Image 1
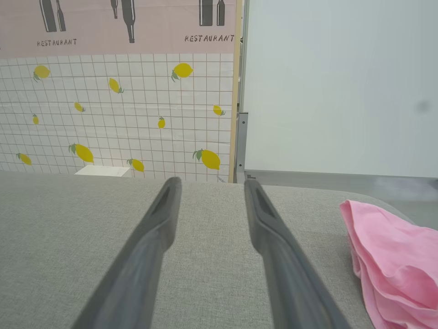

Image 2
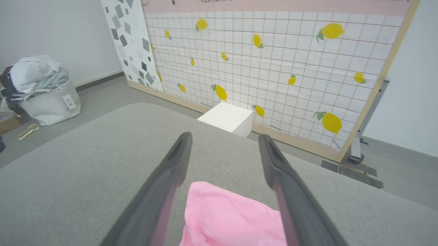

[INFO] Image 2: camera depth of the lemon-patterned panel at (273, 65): 76 centimeters
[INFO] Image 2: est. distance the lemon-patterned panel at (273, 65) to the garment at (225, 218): 70 centimeters
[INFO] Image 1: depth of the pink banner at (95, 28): 78 centimeters
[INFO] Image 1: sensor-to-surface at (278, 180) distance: 113 centimeters
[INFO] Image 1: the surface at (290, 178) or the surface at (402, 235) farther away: the surface at (290, 178)
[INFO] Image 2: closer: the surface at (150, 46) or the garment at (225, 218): the garment at (225, 218)
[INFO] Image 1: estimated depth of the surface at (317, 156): 105 centimeters
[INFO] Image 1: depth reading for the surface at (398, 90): 90 centimeters
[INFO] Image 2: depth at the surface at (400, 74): 61 centimeters
